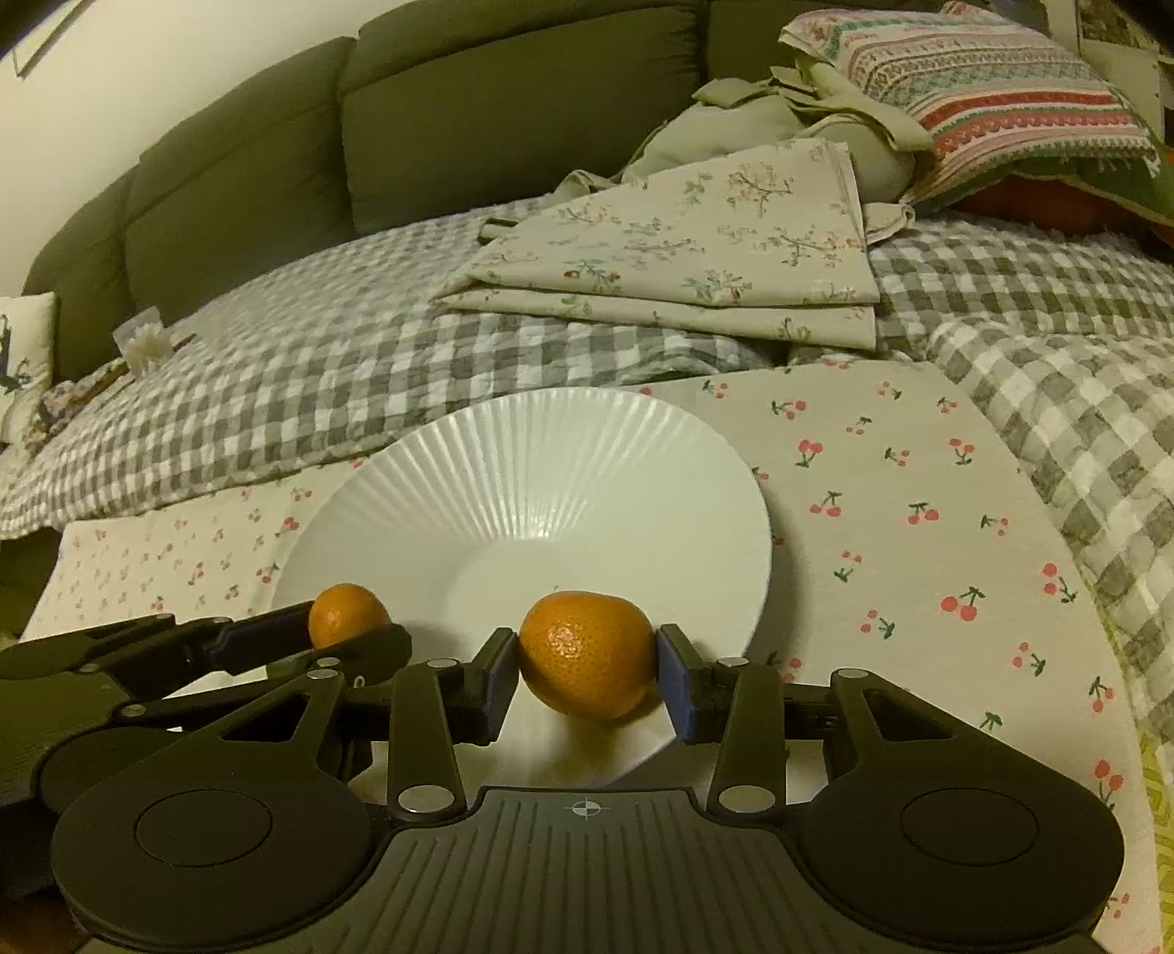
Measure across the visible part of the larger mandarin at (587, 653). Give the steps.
Physical size ≈ 3.2 cm
Endpoints: (587, 592), (587, 720)
Size in pixels = 720 − 592 = 128 px
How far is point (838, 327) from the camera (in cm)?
28.1
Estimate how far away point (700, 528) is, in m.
0.210
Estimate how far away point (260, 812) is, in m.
0.048
